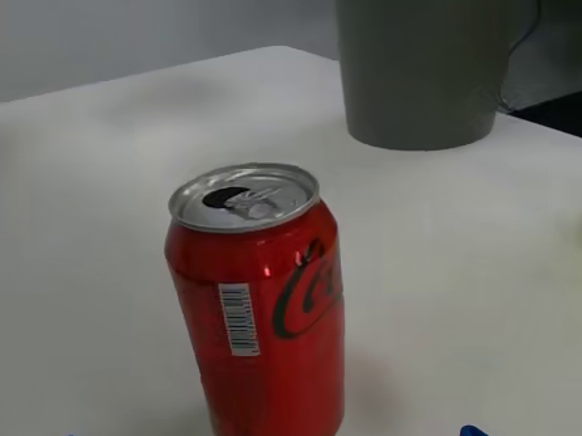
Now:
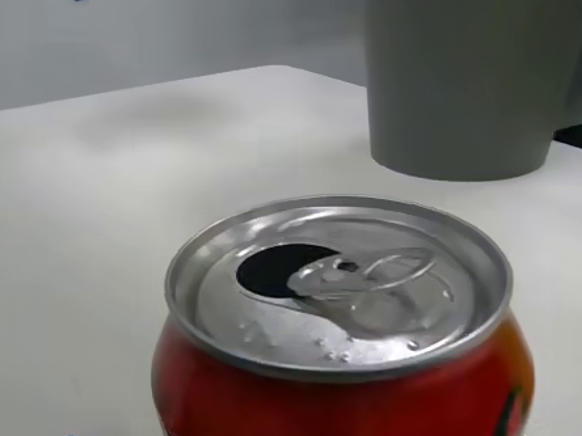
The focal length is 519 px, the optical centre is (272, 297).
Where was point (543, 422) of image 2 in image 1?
[430, 313]
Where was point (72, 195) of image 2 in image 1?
[99, 170]
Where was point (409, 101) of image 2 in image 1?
[370, 85]
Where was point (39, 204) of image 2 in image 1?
[74, 178]
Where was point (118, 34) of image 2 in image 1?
[129, 20]
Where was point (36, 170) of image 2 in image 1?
[67, 151]
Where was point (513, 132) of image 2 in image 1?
[454, 108]
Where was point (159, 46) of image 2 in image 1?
[167, 29]
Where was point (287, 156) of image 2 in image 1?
[276, 133]
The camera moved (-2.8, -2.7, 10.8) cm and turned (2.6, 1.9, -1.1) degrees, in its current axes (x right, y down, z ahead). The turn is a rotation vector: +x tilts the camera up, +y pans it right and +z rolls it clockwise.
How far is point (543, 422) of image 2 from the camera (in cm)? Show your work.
In image 1: (430, 313)
Lens distortion: small
Corrected for the turn = (430, 313) rotated by (-2.6, -1.9, 1.1) degrees = (411, 339)
Shift in x = 411 − 543 = -132 px
Pixels from centre = 411 − 272 = 139 px
Depth = (focal length × move right − pixels from centre × move ahead) ÷ shift = (519 × (-2.8) − 139 × 10.8) ÷ (-132) = (-1453.2 − 1501.2) ÷ (-132) = -2954.4 ÷ (-132) = 22.4 cm
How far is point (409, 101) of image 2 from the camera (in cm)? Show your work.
In image 1: (370, 85)
Lens distortion: small
Corrected for the turn = (370, 85) rotated by (-2.6, -1.9, 1.1) degrees = (354, 115)
Shift in x = 354 − 409 = -55 px
Pixels from centre = 354 − 272 = 82 px
Depth = (focal length × move right − pixels from centre × move ahead) ÷ shift = (519 × (-2.8) − 82 × 10.8) ÷ (-55) = (-1453.2 − 885.6) ÷ (-55) = -2338.8 ÷ (-55) = 42.5 cm
